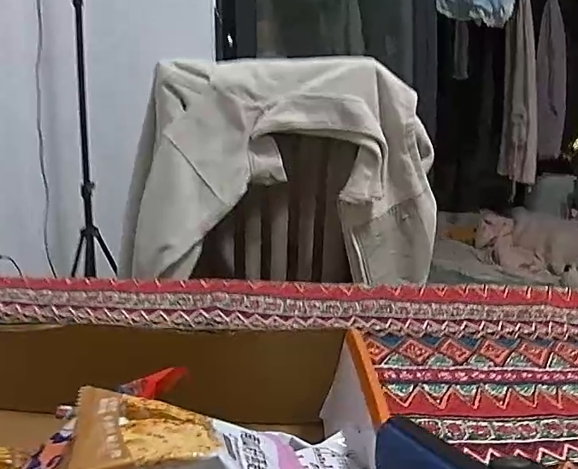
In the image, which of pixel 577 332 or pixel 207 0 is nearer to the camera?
pixel 577 332

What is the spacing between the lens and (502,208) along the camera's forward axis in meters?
3.428

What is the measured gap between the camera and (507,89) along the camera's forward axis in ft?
9.833

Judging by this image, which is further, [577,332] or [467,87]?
[467,87]

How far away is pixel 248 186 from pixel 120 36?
841mm

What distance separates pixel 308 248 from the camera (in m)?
1.200

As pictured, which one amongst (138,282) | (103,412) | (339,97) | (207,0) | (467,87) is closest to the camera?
(103,412)

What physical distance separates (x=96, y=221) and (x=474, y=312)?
4.760 feet

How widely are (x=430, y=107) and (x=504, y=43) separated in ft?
4.371

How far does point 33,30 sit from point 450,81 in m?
2.142

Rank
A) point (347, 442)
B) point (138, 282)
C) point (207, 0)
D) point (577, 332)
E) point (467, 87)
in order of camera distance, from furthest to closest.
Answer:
point (467, 87), point (207, 0), point (138, 282), point (577, 332), point (347, 442)

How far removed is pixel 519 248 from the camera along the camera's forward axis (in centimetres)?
324.2

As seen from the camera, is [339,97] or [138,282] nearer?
[138,282]

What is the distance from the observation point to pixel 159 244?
1.123 m

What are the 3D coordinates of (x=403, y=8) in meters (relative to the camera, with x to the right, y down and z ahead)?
(0.381, -0.711, 1.912)

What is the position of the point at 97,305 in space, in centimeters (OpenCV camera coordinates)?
(-17.8, 6.6, 57.5)

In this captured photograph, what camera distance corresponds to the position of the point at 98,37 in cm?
170.0

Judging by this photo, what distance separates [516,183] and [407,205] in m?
2.429

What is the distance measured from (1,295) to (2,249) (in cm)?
107.7

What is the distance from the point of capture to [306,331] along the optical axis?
38.2 centimetres

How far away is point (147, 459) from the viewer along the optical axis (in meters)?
0.192

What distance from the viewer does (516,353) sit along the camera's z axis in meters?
0.503

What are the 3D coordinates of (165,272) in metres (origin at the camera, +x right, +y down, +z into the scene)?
(-0.221, 0.067, 1.122)
